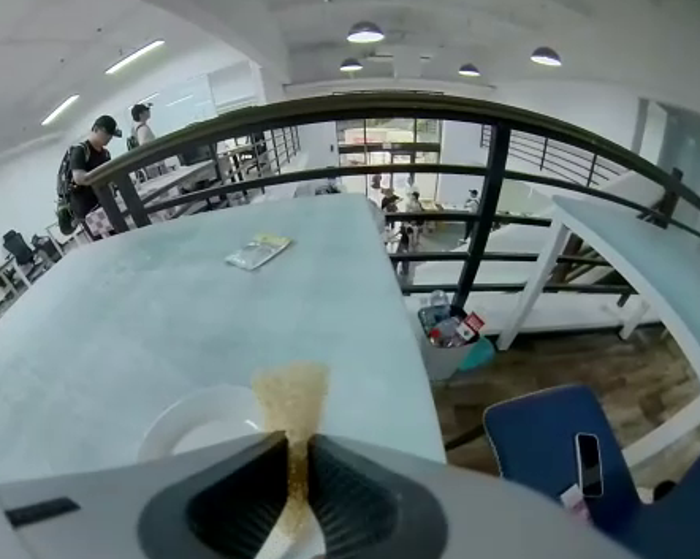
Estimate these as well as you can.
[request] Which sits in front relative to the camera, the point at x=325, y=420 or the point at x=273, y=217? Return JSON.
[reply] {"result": "point at x=325, y=420"}
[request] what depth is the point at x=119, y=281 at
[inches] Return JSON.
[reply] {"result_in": 14.1}
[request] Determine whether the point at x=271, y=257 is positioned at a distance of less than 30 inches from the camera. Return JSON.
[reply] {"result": true}
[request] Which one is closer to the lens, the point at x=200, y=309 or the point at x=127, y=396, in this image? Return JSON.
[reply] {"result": "point at x=127, y=396"}
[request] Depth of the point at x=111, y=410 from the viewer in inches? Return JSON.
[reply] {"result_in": 5.9}
